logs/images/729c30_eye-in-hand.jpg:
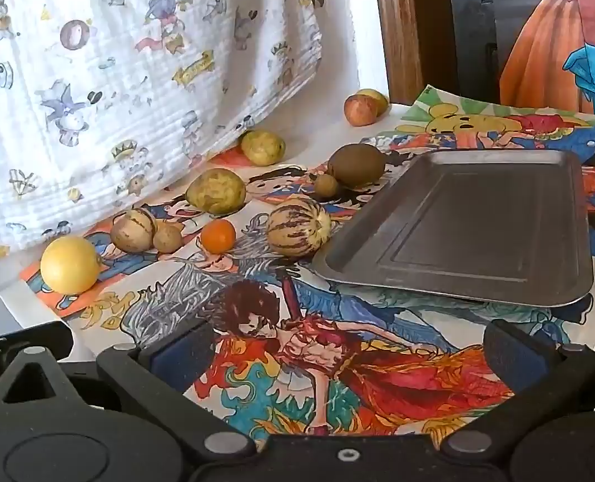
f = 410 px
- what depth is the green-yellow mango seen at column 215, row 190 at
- 44.0 cm
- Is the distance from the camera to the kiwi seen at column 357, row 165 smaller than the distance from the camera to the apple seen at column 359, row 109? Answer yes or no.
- yes
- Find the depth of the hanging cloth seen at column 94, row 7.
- 37.1 cm
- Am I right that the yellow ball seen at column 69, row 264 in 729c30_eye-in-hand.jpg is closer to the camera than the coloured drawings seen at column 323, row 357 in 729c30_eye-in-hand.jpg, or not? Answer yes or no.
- no
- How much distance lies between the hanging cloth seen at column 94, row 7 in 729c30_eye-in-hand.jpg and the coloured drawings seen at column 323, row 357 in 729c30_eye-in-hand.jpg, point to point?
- 42.8 cm
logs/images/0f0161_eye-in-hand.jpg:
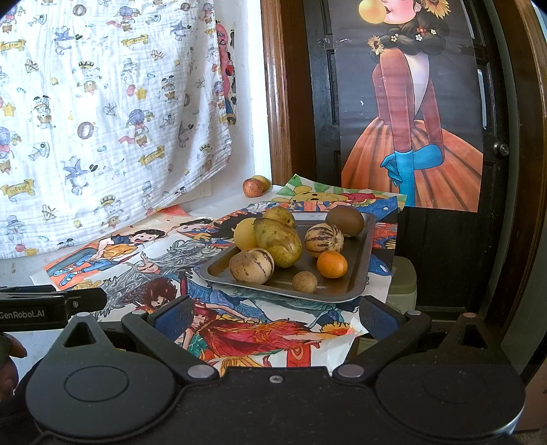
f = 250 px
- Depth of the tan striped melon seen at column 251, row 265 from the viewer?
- 28.0 cm
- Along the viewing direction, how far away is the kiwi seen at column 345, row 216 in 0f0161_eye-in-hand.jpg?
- 39.6 cm
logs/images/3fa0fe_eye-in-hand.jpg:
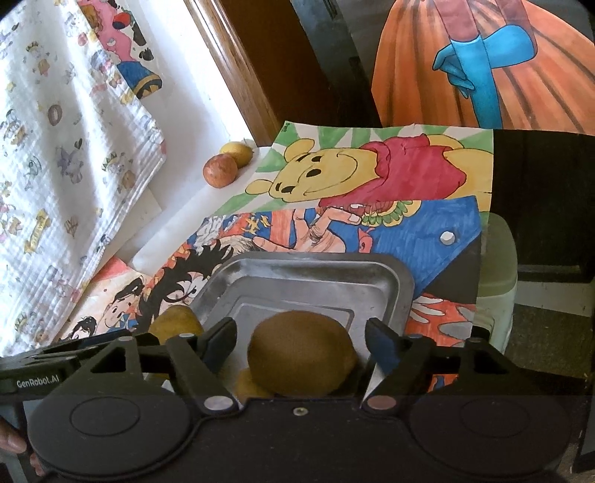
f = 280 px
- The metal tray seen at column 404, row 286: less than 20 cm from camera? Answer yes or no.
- yes
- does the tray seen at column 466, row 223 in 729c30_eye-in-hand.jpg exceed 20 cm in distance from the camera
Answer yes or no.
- yes
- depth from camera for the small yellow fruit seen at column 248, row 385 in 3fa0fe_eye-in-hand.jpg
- 15.7 cm
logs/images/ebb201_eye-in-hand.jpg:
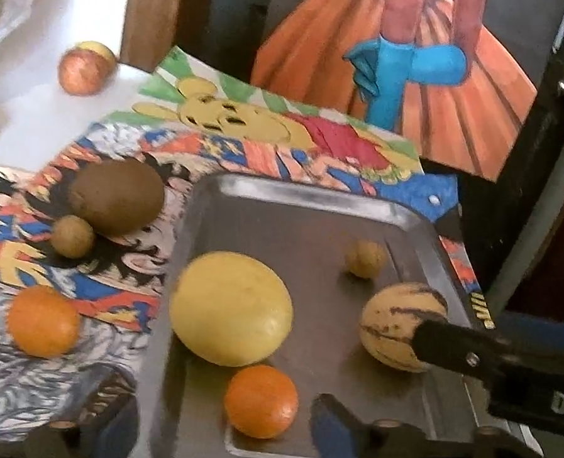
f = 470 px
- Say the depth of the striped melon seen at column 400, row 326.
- 23.7 cm
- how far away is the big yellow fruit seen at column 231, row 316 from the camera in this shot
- 21.0 cm
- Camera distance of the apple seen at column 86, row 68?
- 50.2 cm
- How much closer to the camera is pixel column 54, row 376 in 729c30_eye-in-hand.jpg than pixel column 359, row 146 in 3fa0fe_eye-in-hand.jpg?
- 32.5 cm
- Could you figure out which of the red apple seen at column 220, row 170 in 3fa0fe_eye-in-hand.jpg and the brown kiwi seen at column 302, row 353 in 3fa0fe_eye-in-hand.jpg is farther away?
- the red apple
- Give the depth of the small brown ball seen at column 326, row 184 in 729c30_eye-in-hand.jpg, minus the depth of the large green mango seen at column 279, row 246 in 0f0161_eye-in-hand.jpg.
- 13.4 cm
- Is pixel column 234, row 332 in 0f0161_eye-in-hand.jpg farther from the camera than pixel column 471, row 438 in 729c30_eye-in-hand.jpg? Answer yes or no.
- yes
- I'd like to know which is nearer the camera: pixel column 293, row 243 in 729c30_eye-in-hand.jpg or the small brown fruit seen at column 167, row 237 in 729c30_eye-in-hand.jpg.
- pixel column 293, row 243 in 729c30_eye-in-hand.jpg
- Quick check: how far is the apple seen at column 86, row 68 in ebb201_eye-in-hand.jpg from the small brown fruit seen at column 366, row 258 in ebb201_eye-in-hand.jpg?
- 40.4 cm
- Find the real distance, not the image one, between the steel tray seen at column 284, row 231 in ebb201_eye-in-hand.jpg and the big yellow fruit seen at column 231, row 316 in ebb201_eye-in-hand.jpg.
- 15.7 cm
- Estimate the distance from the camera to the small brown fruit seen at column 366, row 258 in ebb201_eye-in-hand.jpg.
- 31.8 cm
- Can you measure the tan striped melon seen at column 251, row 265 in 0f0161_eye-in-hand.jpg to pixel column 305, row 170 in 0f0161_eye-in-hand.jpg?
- 71.1 cm
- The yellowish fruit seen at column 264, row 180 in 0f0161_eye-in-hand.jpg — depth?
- 81.4 cm
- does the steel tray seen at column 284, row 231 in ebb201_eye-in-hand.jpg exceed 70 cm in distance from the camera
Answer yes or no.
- no
